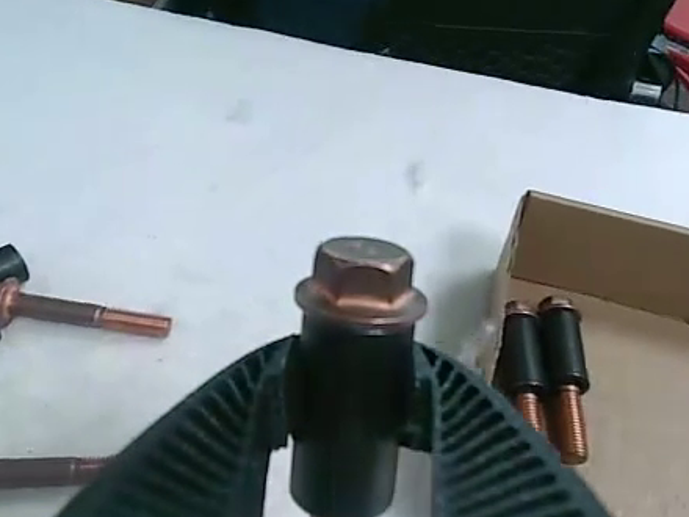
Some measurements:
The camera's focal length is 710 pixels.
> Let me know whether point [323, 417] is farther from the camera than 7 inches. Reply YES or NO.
NO
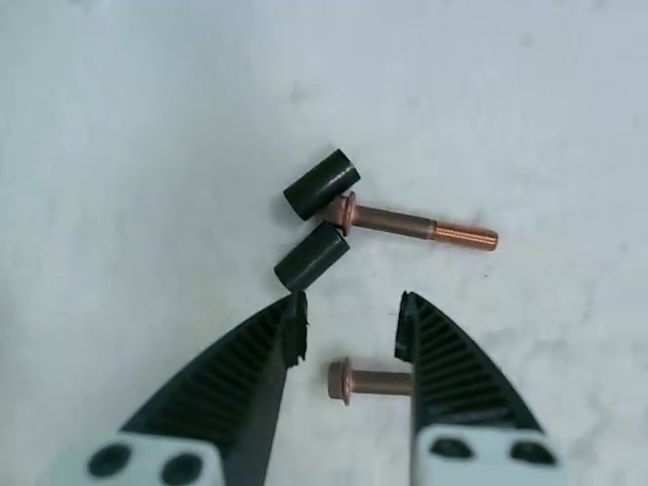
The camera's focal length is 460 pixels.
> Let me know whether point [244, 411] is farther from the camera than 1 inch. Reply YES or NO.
YES
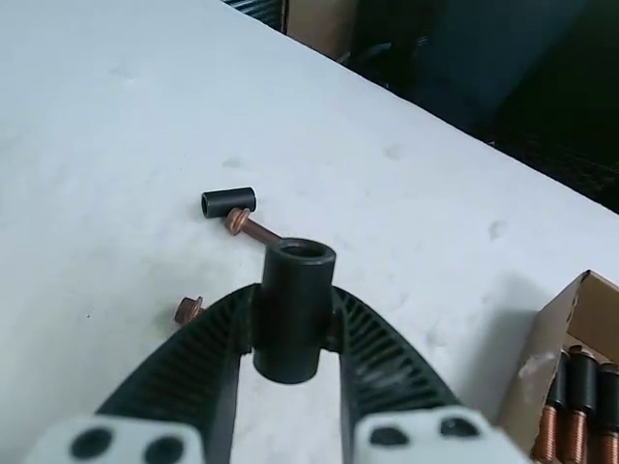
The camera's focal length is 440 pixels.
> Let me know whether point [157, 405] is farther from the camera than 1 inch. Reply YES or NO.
YES
